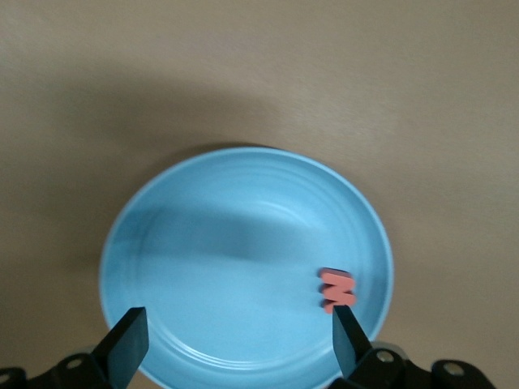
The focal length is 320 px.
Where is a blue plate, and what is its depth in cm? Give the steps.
Position in the image: (220, 246)
Opposite edges: (101, 268), (392, 268)
Size in pixels = 392 - 101 = 291 px
Actual size ~ 19.3 cm
Distance = focal length * actual size / size in pixels = 320 * 19.3 / 291 = 21.2 cm
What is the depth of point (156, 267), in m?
0.225
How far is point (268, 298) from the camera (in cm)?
23.9
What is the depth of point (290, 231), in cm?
22.7
